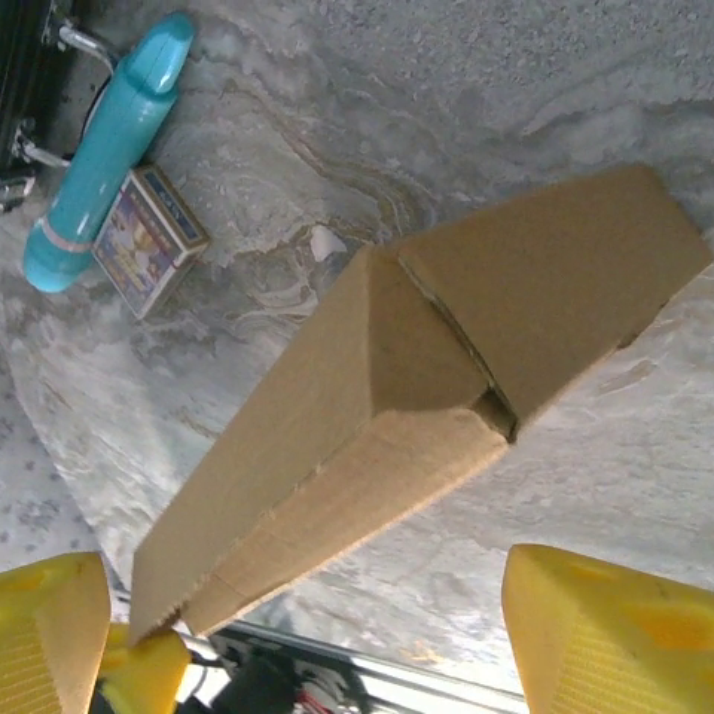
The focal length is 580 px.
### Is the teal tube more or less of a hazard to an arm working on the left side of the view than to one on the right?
more

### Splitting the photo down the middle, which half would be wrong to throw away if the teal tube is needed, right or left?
left

